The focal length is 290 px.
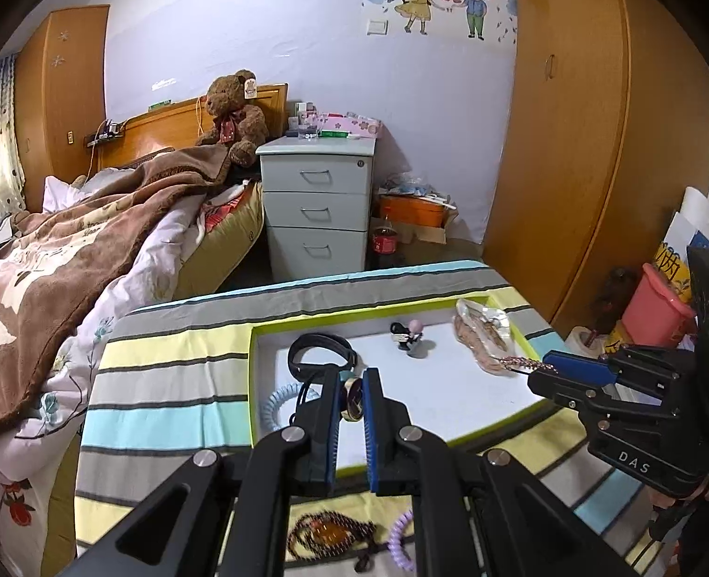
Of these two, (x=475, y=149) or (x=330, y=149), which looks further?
(x=475, y=149)

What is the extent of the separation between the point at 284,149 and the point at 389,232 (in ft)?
1.73

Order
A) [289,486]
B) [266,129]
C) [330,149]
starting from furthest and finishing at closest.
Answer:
[266,129], [330,149], [289,486]

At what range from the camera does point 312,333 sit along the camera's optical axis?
0.28 meters

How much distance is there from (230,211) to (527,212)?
1.05 meters

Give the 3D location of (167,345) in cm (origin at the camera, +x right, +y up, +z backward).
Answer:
(-21.3, -6.2, -27.3)

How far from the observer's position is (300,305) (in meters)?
0.34

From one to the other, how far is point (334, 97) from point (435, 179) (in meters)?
0.63

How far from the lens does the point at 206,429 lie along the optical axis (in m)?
0.20

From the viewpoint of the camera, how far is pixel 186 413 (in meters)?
0.21

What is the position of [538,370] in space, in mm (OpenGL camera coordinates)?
(120, -51, -153)

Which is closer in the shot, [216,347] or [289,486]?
[289,486]

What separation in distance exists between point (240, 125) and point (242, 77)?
8.85 inches

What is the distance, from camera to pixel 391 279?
39.3 cm

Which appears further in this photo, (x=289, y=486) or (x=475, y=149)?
(x=475, y=149)

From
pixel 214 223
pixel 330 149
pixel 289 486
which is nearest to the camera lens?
pixel 289 486

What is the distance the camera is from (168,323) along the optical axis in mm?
300

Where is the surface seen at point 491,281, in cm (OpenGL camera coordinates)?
(21.1, 1.3, -40.8)

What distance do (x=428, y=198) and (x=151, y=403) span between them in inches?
50.28

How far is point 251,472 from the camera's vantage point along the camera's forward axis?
53 millimetres

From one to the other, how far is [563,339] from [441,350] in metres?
0.75

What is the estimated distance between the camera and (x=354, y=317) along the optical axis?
29.1 cm

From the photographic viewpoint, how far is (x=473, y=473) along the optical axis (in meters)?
0.06
